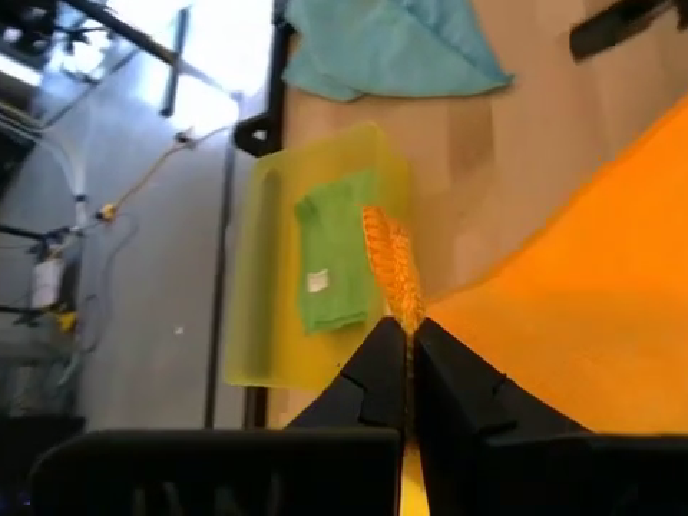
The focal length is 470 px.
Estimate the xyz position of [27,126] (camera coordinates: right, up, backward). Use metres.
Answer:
(-2.767, 1.149, -4.181)

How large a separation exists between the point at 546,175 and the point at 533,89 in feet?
0.288

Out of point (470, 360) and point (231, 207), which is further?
point (231, 207)

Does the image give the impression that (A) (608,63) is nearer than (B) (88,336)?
Yes

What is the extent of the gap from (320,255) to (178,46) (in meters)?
2.913

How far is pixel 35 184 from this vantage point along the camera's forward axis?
12.893ft

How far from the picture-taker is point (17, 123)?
4.130 m

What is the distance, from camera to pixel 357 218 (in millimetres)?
467

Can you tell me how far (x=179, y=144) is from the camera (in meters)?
2.638

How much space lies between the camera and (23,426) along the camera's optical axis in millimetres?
2363

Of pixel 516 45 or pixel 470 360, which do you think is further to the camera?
pixel 516 45

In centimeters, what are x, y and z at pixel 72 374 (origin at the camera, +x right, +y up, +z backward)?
(-158.5, -68.4, -276.5)

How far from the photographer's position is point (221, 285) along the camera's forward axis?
2087mm

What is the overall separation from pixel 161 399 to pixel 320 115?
1946mm

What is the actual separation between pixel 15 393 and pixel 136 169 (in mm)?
1431

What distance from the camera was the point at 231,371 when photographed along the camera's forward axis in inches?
20.36

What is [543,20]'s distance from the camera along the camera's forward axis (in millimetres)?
423
